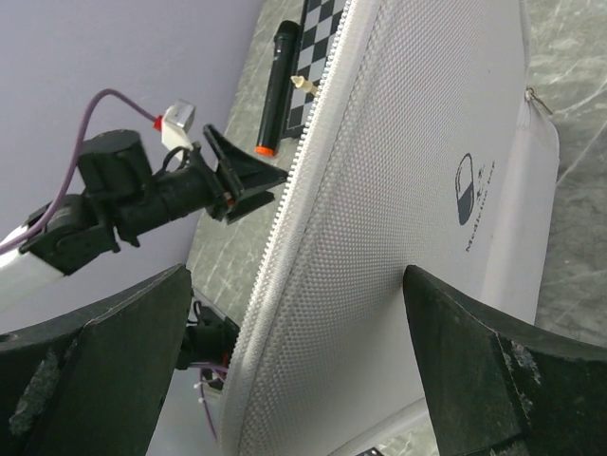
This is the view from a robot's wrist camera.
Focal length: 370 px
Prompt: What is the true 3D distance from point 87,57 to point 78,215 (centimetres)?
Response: Roughly 45.4 cm.

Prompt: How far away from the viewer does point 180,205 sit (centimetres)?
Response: About 44.8 cm from the camera.

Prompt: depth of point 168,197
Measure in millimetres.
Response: 437 mm or so.

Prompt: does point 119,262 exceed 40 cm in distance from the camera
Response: Yes

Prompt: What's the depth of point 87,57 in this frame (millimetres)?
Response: 690 mm.

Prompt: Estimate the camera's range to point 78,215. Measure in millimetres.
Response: Point 78,215 sits about 396 mm away.

